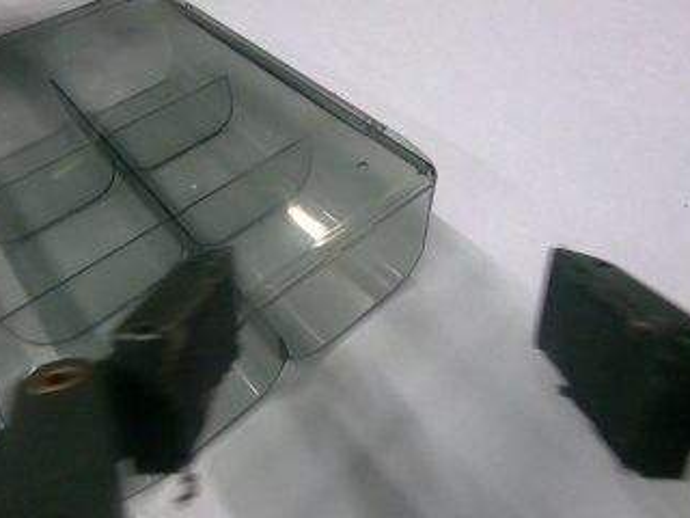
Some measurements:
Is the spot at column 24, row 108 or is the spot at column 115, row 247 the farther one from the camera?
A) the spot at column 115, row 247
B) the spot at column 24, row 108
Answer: B) the spot at column 24, row 108
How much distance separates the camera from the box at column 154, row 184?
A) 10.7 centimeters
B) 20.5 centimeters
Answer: B) 20.5 centimeters
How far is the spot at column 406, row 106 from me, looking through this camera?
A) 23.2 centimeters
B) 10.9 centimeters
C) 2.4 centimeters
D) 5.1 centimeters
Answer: A) 23.2 centimeters
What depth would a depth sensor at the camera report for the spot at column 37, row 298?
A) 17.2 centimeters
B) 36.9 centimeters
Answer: A) 17.2 centimeters
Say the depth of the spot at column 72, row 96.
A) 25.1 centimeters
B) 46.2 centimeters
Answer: A) 25.1 centimeters
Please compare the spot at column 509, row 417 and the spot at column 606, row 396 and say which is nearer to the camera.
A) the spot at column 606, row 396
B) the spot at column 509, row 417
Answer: A) the spot at column 606, row 396
